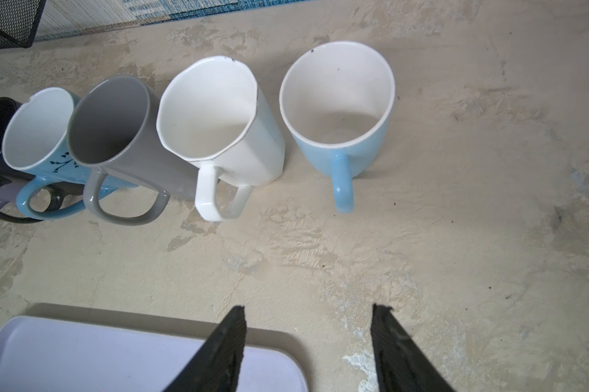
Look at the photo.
Input: Measuring the light-blue mug seen at <35, 150>'s sideways offset from the gripper along the camera's left-to-right axis, is it negative or positive?
Output: Negative
Input: If the image is cropped to the columns between its left edge and the handle seen at <210, 173>'s center, is the light-blue mug seen at <35, 150>'s center inside the crop?
Output: Yes
